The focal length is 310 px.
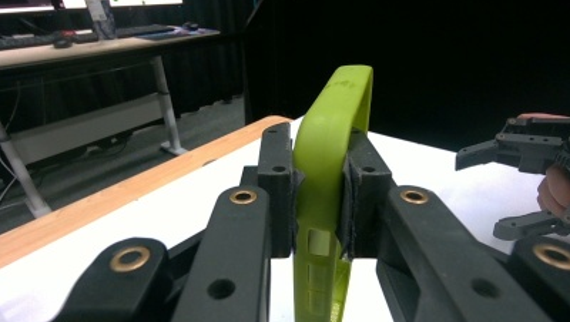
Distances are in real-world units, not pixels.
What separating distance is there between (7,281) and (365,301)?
354 mm

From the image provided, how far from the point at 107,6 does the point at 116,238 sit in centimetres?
108.2

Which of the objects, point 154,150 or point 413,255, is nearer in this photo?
point 413,255

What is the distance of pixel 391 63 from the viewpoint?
1.122m

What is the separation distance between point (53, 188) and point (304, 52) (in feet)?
4.813

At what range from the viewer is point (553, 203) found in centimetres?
25.5

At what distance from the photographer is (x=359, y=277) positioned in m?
0.308

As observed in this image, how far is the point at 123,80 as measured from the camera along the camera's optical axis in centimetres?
185.0

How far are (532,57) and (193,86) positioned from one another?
2.078 metres

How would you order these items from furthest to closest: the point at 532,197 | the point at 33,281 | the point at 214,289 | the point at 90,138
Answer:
the point at 90,138, the point at 532,197, the point at 33,281, the point at 214,289

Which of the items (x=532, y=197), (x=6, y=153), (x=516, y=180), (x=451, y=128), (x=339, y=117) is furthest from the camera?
(x=6, y=153)

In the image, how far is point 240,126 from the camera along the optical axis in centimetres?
225.5

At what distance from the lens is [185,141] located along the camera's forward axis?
2049mm

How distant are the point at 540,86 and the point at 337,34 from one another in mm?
713

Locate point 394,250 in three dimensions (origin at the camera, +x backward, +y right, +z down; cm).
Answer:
(-7.9, 2.8, 2.3)

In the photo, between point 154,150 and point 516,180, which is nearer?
point 516,180

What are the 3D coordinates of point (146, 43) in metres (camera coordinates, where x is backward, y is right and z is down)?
(-1.151, -0.514, -0.435)

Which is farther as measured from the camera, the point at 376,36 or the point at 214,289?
the point at 376,36

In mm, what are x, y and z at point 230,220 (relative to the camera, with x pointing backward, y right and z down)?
(-69, -12, 13)

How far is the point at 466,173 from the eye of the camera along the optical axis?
474mm

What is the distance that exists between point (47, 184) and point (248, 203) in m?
2.034

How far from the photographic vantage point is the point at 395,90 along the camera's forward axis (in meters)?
1.151

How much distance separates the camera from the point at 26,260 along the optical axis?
0.339 meters
